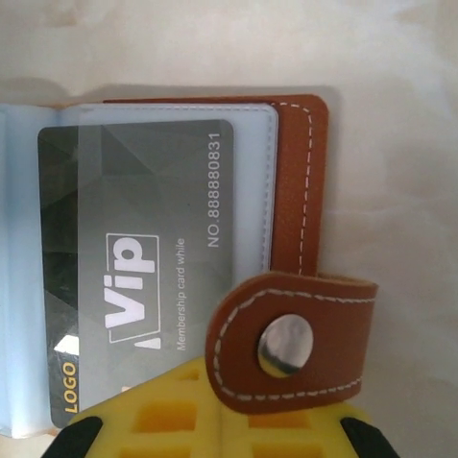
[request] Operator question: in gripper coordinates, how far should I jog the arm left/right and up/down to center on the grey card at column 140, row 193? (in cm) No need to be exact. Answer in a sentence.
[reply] You'd move 2 cm to the left and 4 cm up.
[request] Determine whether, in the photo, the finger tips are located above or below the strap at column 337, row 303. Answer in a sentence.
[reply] In the photo, the finger tips are below the strap at column 337, row 303.
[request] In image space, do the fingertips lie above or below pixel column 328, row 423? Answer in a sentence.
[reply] The fingertips appear above pixel column 328, row 423 in the image.
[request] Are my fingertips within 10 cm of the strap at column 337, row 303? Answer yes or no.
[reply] Yes
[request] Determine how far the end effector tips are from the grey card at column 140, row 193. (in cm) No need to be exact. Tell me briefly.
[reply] Close to 5 cm.
